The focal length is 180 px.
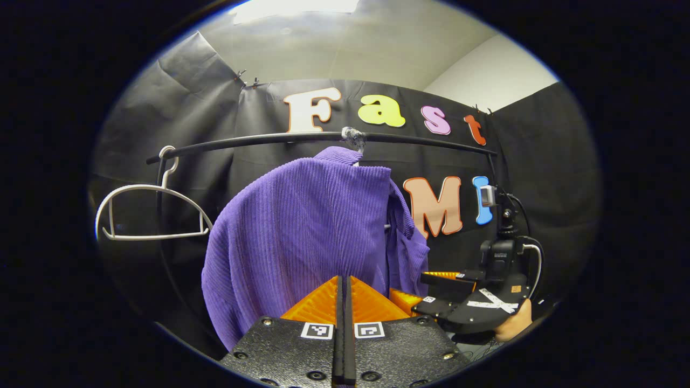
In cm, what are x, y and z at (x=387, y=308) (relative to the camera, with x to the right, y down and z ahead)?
(2.7, 7.8, 8.3)

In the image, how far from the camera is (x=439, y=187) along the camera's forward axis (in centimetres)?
64.1

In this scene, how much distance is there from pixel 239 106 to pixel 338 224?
86.0 cm

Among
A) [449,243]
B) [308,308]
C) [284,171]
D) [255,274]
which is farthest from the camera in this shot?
[449,243]

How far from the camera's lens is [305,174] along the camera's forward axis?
0.157 m

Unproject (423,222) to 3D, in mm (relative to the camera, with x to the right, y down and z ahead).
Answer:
(305, 114, 606)

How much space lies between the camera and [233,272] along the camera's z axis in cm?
9.9

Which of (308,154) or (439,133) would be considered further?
(439,133)

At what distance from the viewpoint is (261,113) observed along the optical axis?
64.2 centimetres

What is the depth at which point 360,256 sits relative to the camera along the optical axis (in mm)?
158

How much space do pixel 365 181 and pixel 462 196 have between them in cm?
71.6

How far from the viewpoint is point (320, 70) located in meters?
1.543

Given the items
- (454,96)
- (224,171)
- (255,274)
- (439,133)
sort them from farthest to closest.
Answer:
(454,96) > (439,133) > (224,171) > (255,274)

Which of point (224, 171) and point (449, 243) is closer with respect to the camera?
point (224, 171)

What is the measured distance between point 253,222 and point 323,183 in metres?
0.077

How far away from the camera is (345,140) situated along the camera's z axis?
0.258 meters

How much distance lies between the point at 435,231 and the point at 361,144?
0.546 metres

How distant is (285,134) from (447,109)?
1.054 m

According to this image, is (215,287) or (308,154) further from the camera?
(308,154)

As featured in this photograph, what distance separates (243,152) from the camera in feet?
1.852

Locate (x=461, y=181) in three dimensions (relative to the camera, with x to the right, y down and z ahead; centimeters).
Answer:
(54.9, -7.9, 67.2)

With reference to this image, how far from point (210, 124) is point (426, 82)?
8.297ft

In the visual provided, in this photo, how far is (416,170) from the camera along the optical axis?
0.639 metres
